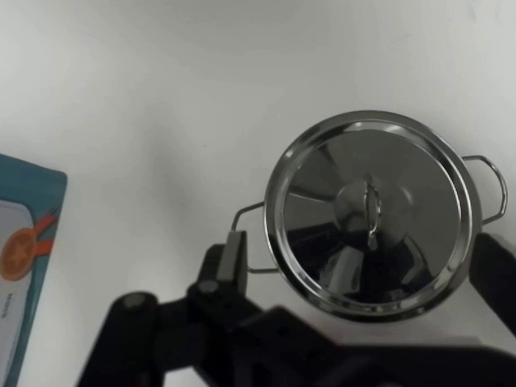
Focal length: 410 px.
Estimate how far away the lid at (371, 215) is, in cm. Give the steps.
Physical size ≈ 9.7 cm
Endpoints: (343, 317), (399, 115)
Size in the image = √((399 - 343)² + (317 - 115)²) = 210 px
Depth = focal length × physical size / size in the image = 410 × 9.7 / 210 = 18.9 cm
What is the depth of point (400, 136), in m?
0.19
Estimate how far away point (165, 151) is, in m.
0.27
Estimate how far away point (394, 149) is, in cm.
19.3
